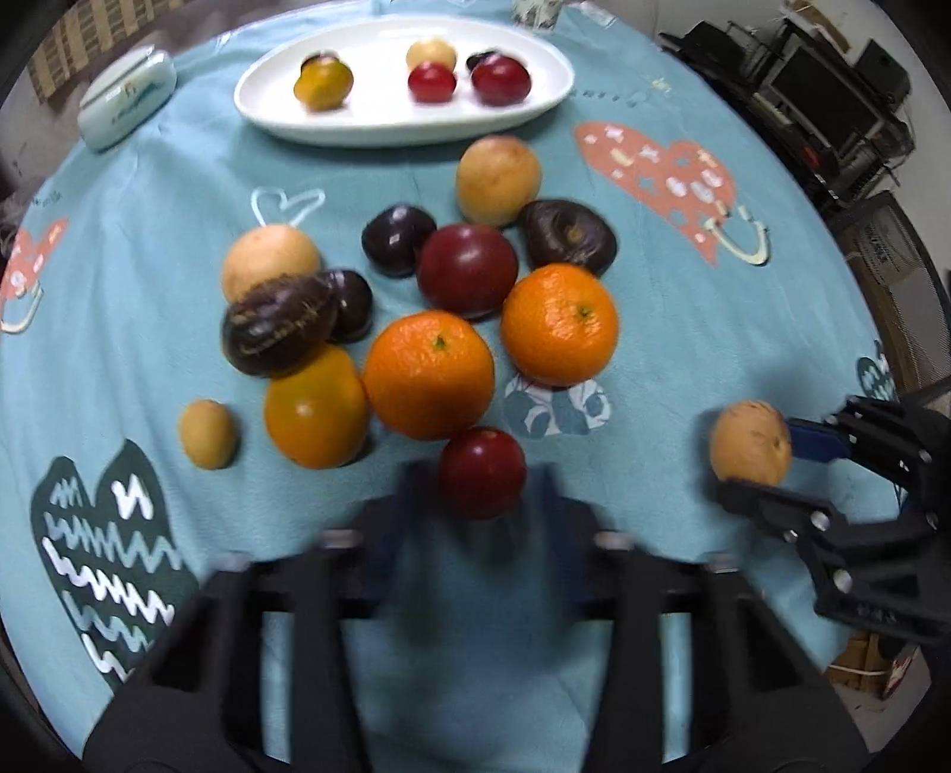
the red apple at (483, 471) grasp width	0.028 m
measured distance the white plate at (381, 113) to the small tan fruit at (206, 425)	0.211 m
